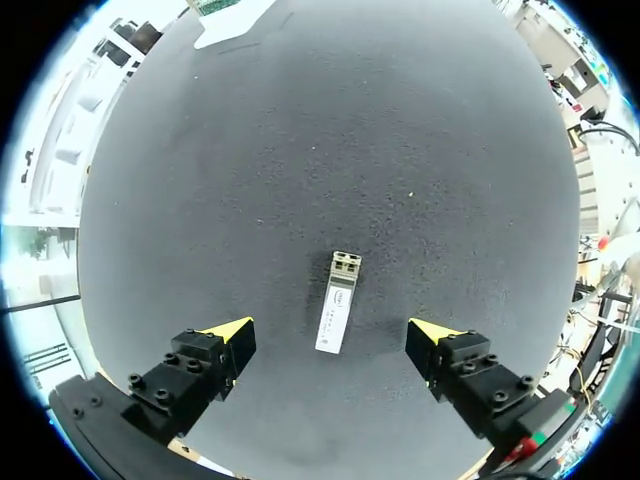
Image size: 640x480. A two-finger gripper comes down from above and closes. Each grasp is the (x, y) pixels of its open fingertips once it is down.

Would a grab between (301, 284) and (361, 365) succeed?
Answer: No

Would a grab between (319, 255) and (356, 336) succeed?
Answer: No

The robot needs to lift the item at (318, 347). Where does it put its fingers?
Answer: [[304, 298], [369, 311]]

